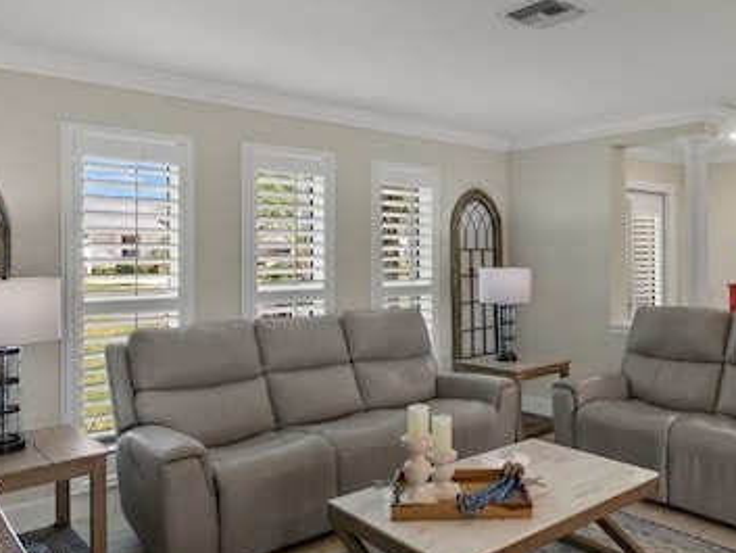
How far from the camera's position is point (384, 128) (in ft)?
16.3

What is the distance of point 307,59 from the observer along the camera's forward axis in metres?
3.59

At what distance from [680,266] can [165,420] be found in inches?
227

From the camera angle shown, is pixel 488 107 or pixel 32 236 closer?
pixel 32 236

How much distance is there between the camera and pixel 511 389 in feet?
13.3

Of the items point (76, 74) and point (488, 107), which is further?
point (488, 107)

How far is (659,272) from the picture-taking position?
6.89 meters

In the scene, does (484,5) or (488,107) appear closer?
(484,5)

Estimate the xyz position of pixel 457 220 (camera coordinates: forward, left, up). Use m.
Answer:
(5.48, -0.78, 0.48)

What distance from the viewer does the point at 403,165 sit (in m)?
5.09

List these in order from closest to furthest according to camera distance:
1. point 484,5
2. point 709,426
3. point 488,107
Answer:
1. point 484,5
2. point 709,426
3. point 488,107

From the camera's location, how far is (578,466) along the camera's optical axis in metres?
2.76

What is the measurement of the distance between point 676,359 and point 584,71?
1.88m

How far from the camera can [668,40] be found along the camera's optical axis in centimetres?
303

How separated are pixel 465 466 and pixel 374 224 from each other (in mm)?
2496

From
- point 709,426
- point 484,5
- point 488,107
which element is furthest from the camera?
point 488,107

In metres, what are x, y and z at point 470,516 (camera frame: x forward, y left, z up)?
(2.28, -0.36, -0.83)

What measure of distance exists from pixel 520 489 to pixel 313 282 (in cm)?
252

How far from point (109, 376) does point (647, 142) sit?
4.01 meters

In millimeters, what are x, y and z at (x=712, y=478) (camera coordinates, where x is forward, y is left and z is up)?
(3133, -1737, -1020)

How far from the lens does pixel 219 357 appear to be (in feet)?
11.9

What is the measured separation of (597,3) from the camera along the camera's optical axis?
262cm

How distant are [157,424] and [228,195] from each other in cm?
156
